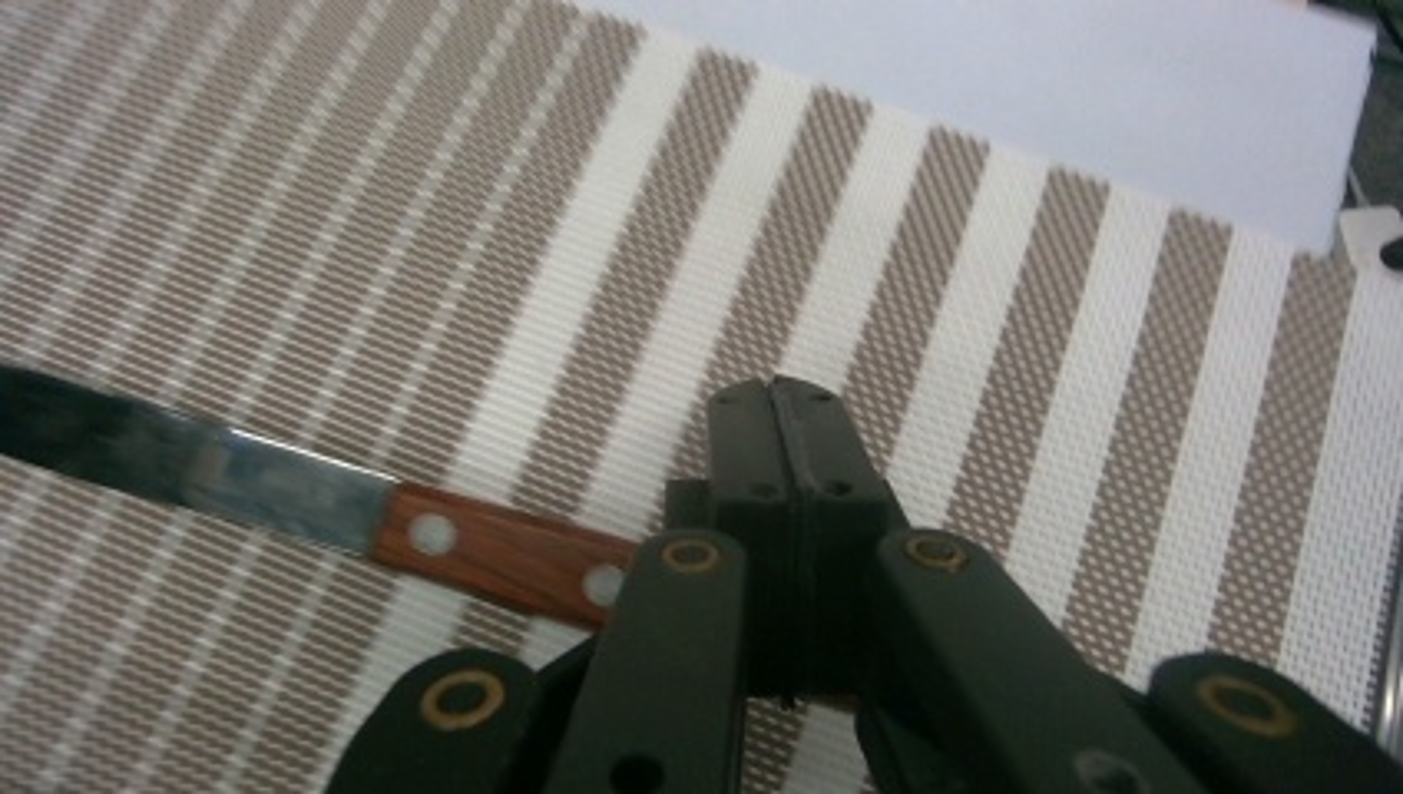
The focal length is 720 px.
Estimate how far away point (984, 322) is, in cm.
12.4
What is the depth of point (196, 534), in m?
0.12
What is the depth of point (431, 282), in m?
0.12
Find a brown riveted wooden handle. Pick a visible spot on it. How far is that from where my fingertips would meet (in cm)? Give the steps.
Where the fingertips would meet: pixel (756, 451), depth ≈ 11.2 cm
Brown riveted wooden handle: pixel (517, 557), depth ≈ 10.6 cm
Ahead = object depth - fingertip depth = 10.6 - 11.2 = -0.6 cm
Right of the fingertips ≈ -3.6 cm
Down from the fingertips ≈ 1.5 cm
Distance = sqrt(ahead^2 + right^2 + down^2) = sqrt((-0.6)^2 + (-3.6)^2 + 1.5^2) = 3.9 cm
